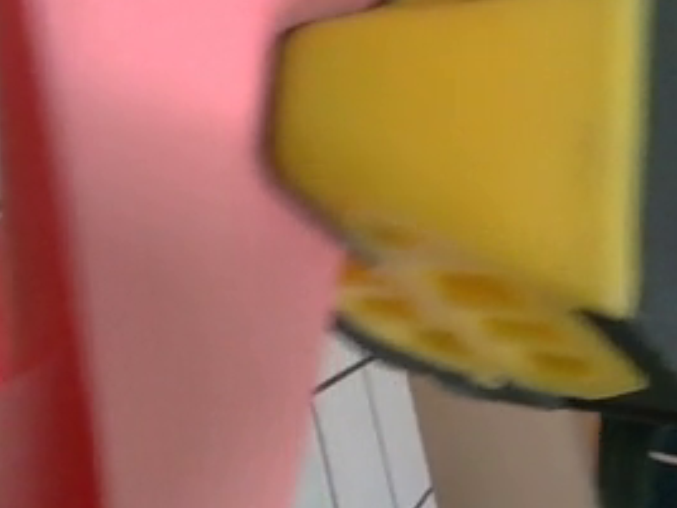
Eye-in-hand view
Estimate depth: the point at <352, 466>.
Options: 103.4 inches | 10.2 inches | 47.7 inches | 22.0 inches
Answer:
22.0 inches
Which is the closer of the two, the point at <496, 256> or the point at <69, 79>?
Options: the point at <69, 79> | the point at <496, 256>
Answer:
the point at <69, 79>
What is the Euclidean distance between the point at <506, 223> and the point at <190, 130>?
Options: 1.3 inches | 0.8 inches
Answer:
1.3 inches
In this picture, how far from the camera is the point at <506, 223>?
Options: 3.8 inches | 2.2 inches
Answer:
3.8 inches
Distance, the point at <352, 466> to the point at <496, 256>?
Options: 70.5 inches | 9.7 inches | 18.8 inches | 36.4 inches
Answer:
18.8 inches
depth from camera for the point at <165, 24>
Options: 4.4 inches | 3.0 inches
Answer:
3.0 inches
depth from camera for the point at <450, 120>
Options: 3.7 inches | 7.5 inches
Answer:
3.7 inches
